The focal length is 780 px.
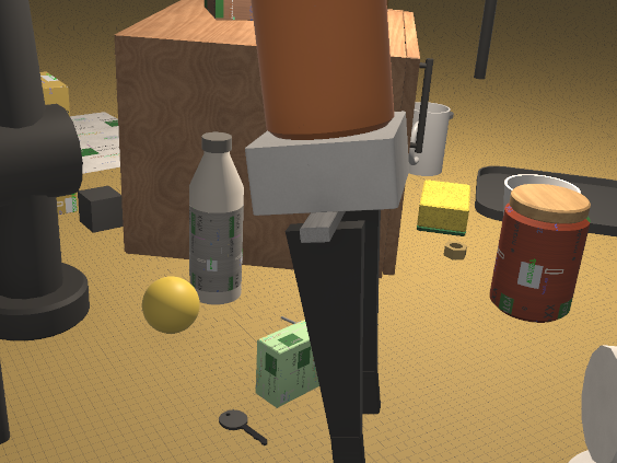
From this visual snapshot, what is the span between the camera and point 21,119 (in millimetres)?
696

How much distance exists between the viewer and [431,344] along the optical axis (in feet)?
2.587

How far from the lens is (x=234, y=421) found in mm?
649

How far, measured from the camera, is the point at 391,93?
12.84 inches

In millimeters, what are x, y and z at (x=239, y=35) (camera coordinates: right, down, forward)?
(-78, -218, 879)

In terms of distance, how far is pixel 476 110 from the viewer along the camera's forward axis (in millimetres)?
1675

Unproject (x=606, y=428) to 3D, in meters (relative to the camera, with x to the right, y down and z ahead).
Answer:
(0.197, 0.130, 0.514)

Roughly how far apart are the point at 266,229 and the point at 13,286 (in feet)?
0.949

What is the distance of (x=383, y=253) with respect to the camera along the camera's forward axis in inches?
35.62

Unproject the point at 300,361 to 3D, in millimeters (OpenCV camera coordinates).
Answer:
(-7, 113, 675)

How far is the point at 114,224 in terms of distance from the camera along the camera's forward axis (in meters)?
1.001

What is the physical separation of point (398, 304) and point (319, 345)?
540mm

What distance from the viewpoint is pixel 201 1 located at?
3.627ft

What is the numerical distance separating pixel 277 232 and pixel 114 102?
787mm

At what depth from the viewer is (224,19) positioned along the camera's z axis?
0.969 m
